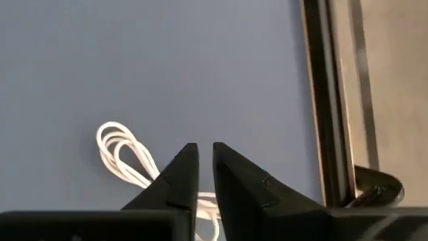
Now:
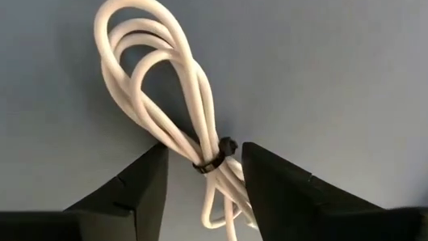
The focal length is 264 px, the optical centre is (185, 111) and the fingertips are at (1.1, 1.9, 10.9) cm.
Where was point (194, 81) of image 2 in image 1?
[139, 150]
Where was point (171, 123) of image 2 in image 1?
[136, 171]
